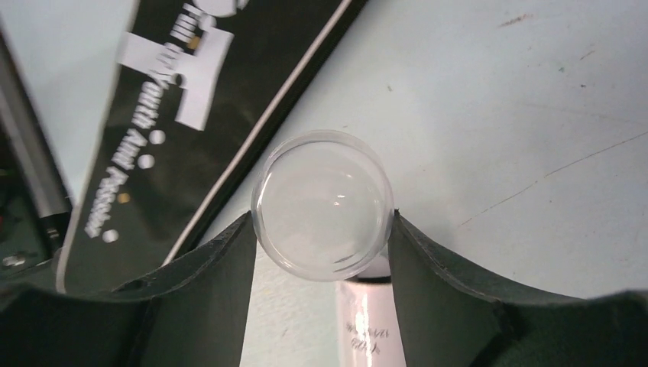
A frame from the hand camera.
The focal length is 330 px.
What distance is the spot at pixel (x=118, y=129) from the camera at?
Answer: approx. 29.5 cm
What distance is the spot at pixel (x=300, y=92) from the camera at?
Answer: approx. 25.9 cm
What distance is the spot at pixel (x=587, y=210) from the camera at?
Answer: approx. 24.1 cm
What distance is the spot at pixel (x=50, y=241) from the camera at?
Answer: approx. 34.3 cm
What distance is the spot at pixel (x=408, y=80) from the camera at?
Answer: approx. 25.9 cm
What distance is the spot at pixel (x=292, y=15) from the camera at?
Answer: approx. 25.0 cm
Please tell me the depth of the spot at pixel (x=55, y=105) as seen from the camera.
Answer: approx. 33.3 cm
